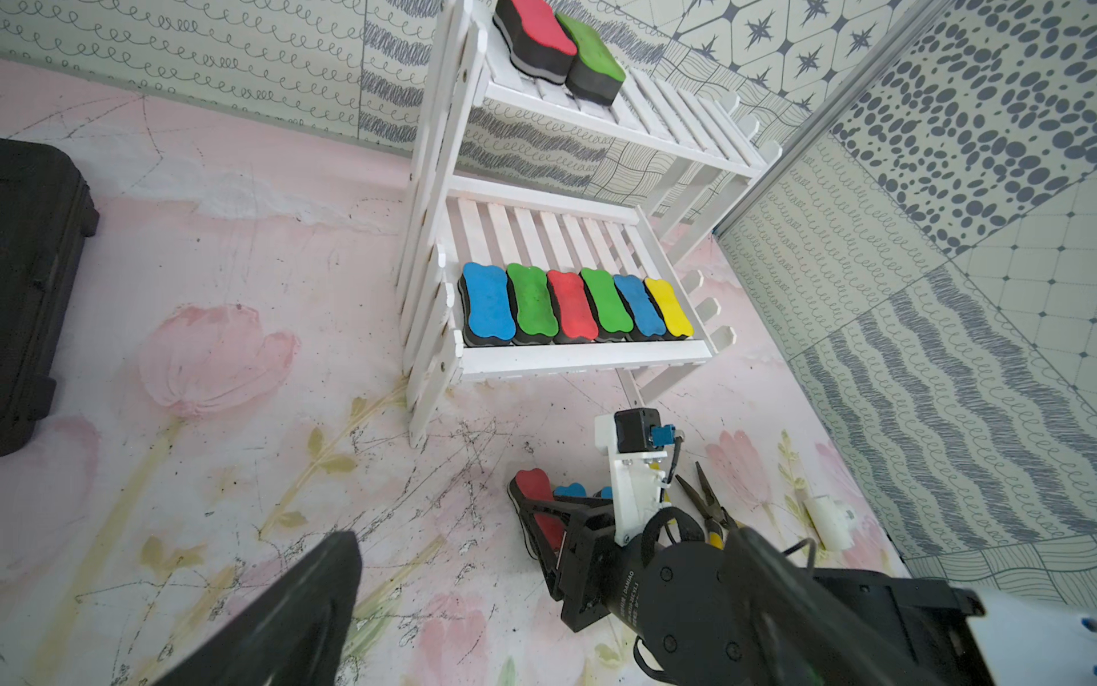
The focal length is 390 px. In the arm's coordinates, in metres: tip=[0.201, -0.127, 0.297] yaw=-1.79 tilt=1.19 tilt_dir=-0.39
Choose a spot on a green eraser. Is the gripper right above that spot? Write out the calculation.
Green eraser: pixel (539, 324)
Going straight down, the gripper lands at: (399, 633)
Gap right in the picture ≈ 0.051 m
Gap up in the picture ≈ 0.184 m
Picture right, in the arm's axes = (cos(yaw), sin(yaw)) = (cos(-1.79), sin(-1.79)) = (-0.217, -0.976)
Picture up, in the arm's axes = (-sin(yaw), cos(yaw)) = (0.976, -0.217)
Move = gap right × picture right + gap up × picture up = 0.051 × (-0.217, -0.976) + 0.184 × (0.976, -0.217) = (0.169, -0.090) m
Goal = tip + move = (0.201, -0.127) + (0.169, -0.090) = (0.370, -0.217) m
Length of the move = √(0.169² + (-0.090)²) = 0.191 m
Lined up (within 0.02 m)? 0.191 ≥ 0.02, so no
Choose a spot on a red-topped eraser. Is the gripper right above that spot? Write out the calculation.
Red-topped eraser: pixel (565, 284)
Going straight down, the gripper lands at: (399, 633)
Gap right in the picture ≈ 0.078 m
Gap up in the picture ≈ 0.236 m
Picture right, in the arm's axes = (cos(yaw), sin(yaw)) = (cos(-1.79), sin(-1.79)) = (-0.217, -0.976)
Picture up, in the arm's axes = (-sin(yaw), cos(yaw)) = (0.976, -0.217)
Move = gap right × picture right + gap up × picture up = 0.078 × (-0.217, -0.976) + 0.236 × (0.976, -0.217) = (0.213, -0.127) m
Goal = tip + move = (0.201, -0.127) + (0.213, -0.127) = (0.414, -0.254) m
Length of the move = √(0.213² + (-0.127)²) = 0.248 m
Lined up (within 0.02 m)? 0.248 ≥ 0.02, so no
